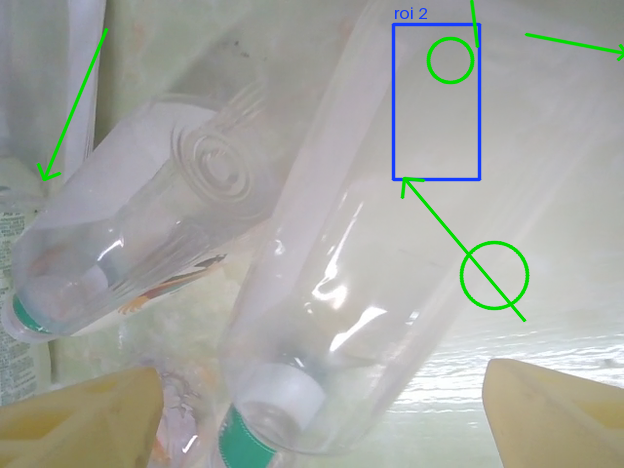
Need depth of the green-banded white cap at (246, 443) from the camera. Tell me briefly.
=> About 14.5 cm from the camera.
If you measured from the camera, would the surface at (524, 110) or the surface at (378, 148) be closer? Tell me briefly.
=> The surface at (524, 110) is the nearer one.
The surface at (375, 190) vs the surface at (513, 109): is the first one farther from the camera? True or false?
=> True
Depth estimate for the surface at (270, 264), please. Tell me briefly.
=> 18.4 cm, roughly.
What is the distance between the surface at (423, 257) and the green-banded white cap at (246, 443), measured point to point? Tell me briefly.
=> It comes to 9.9 cm.
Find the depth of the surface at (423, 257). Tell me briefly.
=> Roughly 14.8 cm.
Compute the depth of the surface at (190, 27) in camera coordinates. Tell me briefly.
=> Roughly 18.2 cm.
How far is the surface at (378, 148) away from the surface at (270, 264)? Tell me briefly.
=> Looks like 7.5 cm.
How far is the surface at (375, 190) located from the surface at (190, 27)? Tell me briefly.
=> Roughly 12.2 cm in a straight line.
